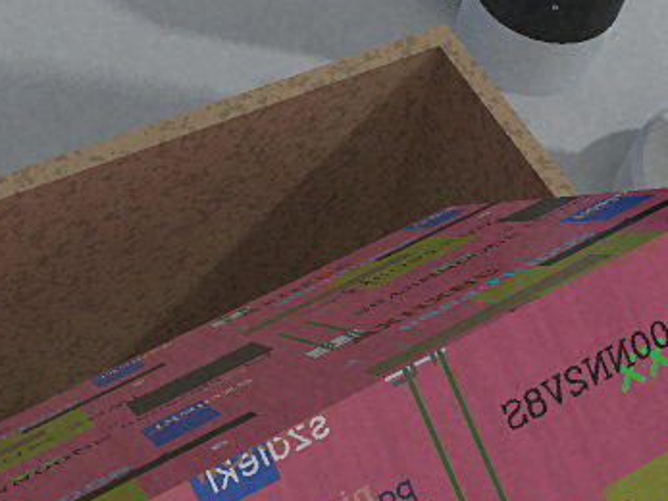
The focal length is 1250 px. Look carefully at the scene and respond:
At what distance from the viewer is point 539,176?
15.18 inches

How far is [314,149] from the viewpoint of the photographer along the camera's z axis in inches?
16.61

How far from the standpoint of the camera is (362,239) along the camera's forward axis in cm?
49.8

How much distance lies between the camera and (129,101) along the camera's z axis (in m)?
0.595

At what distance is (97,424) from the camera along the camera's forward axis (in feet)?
0.916

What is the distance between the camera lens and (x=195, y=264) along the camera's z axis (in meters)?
0.443
